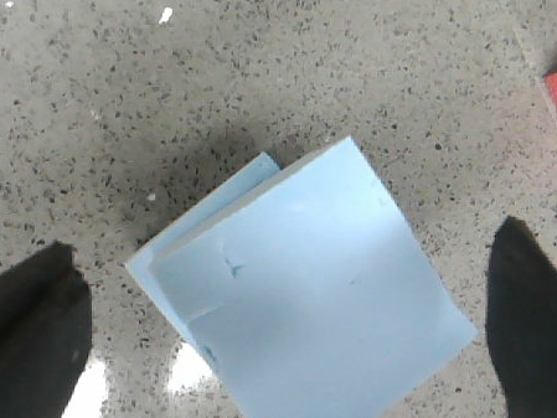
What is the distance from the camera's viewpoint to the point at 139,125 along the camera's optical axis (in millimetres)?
254

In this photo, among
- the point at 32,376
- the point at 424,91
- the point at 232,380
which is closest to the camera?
the point at 32,376

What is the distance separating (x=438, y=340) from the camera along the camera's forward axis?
0.15 m

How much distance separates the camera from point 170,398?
0.26 meters

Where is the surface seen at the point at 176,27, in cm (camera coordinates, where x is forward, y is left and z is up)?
(25.8, 4.4, 7.8)

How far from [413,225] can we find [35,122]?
16.7 centimetres

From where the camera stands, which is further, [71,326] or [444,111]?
[444,111]

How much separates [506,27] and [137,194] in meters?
0.19

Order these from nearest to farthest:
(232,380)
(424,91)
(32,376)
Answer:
(32,376) < (232,380) < (424,91)

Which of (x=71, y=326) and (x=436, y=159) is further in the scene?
(x=436, y=159)

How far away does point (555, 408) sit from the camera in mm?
84

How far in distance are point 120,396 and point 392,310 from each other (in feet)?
0.48

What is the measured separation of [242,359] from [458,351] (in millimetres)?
53

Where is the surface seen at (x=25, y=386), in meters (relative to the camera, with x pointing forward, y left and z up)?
(0.083, 0.033, -0.023)

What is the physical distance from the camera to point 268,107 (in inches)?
10.42

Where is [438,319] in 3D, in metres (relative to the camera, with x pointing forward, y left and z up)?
(0.151, -0.039, -0.027)

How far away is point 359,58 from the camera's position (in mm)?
273

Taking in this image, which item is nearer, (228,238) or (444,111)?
(228,238)

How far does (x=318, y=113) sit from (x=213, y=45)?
0.179ft

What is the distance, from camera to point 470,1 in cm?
28.4

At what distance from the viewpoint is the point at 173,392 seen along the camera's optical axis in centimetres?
25.5

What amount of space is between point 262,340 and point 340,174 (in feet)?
0.14

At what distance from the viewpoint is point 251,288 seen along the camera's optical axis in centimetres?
14.2
